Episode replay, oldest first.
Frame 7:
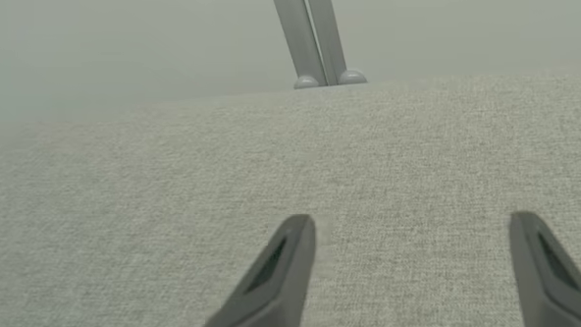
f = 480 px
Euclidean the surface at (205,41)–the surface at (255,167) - 0.481 m.
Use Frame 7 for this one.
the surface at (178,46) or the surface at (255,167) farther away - The surface at (178,46).
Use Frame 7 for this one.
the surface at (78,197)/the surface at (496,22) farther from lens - The surface at (496,22).
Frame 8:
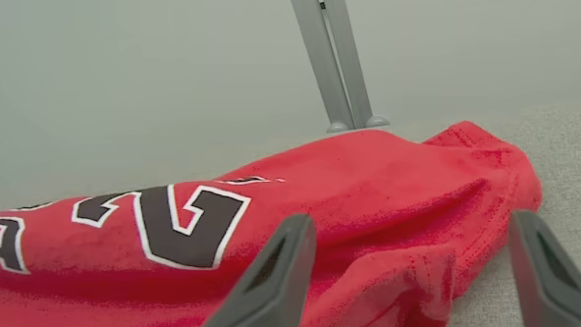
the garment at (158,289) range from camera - 0.239 m.
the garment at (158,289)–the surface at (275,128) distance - 0.598 m.
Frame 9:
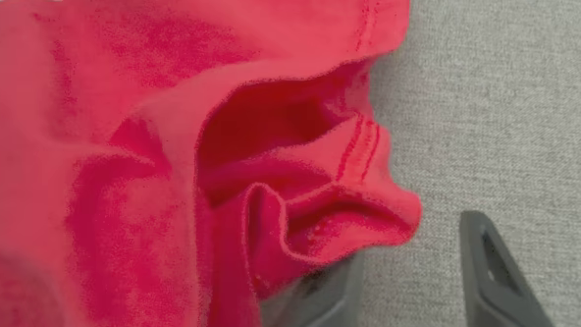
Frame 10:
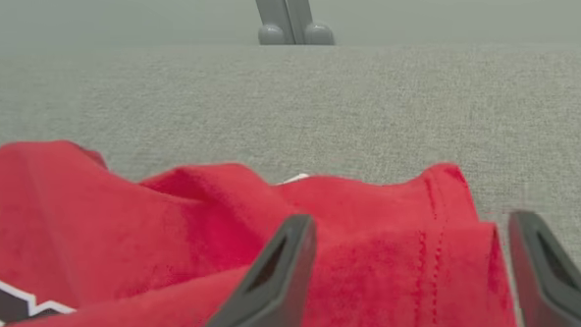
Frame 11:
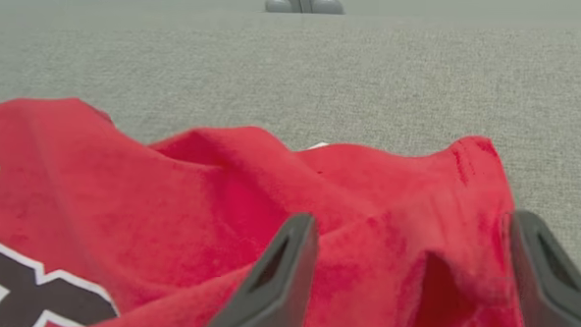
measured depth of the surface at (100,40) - 0.351 m.
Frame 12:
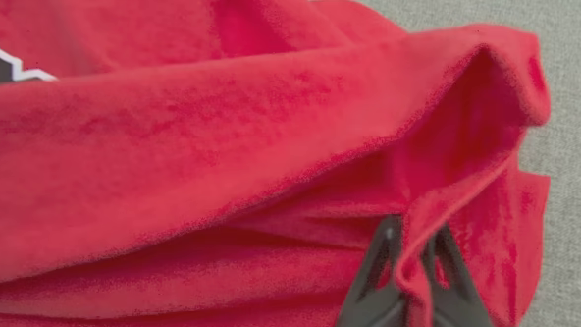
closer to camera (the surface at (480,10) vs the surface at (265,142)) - The surface at (265,142).
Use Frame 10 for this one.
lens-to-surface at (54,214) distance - 0.185 m.
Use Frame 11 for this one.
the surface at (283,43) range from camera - 0.315 m.
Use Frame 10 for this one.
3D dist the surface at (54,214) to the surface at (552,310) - 0.167 m.
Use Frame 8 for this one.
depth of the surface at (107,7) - 0.807 m.
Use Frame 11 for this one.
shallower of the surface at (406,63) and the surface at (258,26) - The surface at (406,63).
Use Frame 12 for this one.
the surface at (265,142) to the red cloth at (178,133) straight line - 0.020 m.
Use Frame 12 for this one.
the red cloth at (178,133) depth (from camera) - 0.120 m.
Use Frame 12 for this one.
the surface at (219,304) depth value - 0.123 m.
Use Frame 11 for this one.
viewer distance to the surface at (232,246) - 0.161 m.
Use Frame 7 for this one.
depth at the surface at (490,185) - 0.207 m.
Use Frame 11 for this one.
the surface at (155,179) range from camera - 0.170 m.
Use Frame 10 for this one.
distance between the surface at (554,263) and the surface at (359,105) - 0.206 m.
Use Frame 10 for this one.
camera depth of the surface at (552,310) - 0.072 m.
